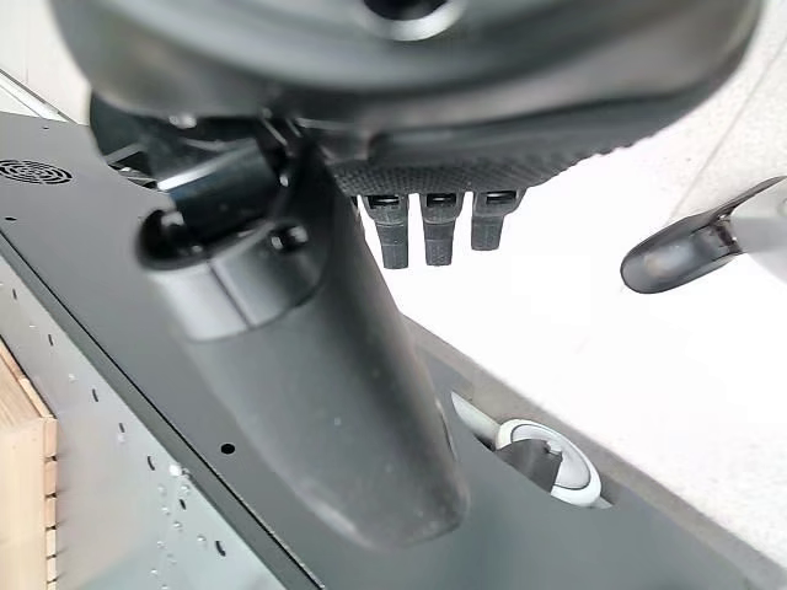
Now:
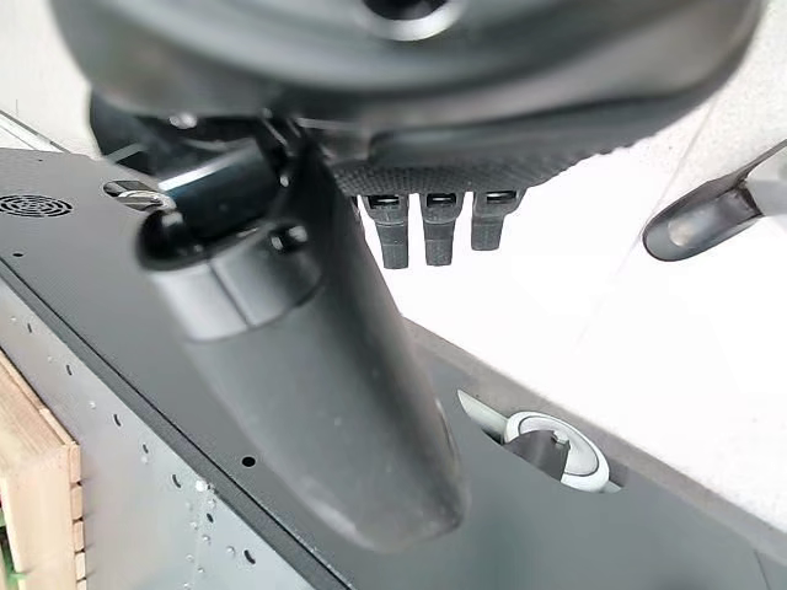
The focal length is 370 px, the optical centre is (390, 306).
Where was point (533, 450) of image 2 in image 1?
[524, 459]
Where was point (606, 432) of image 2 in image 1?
[601, 446]
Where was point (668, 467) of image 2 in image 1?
[661, 487]
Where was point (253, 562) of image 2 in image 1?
[224, 554]
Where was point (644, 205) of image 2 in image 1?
[658, 216]
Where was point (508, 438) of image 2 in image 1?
[499, 444]
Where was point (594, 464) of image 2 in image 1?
[586, 477]
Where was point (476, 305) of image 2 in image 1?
[477, 307]
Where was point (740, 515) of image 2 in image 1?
[732, 541]
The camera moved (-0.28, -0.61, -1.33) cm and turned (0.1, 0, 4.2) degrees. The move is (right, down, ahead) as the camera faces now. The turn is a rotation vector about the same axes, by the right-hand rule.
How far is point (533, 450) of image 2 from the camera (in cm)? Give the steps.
In image 1: (524, 459)
Lens distortion: small
Corrected for the turn = (524, 459) rotated by (-0.1, 0, -4.2) degrees = (535, 450)
Parallax in x = 535 − 533 = 2 px, too small to triangulate
Estimated depth ≈ 46.2 cm
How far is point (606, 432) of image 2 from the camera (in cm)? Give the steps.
In image 1: (601, 446)
Lens distortion: small
Corrected for the turn = (601, 446) rotated by (-0.1, 0, -4.2) degrees = (611, 431)
Parallax in x = 611 − 606 = 5 px, too small to triangulate
Estimated depth ≈ 49.8 cm
